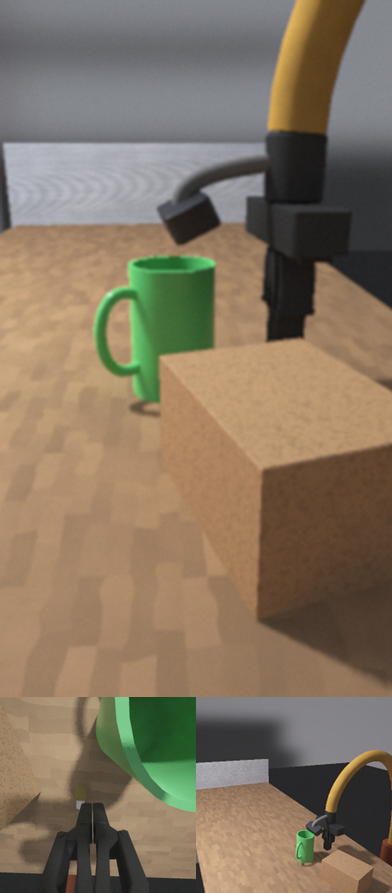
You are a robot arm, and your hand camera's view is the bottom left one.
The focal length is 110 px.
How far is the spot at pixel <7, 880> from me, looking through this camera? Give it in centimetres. Its depth is about 137.0 centimetres.
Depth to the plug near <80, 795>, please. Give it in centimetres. Maybe 14.4 centimetres.
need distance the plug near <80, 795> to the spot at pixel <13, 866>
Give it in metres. My estimate is 0.228 metres.
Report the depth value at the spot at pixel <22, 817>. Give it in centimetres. The spot at pixel <22, 817> sits about 16.9 centimetres away.
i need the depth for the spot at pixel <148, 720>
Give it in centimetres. Somewhere near 11.9 centimetres.
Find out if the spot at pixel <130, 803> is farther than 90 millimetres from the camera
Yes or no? yes
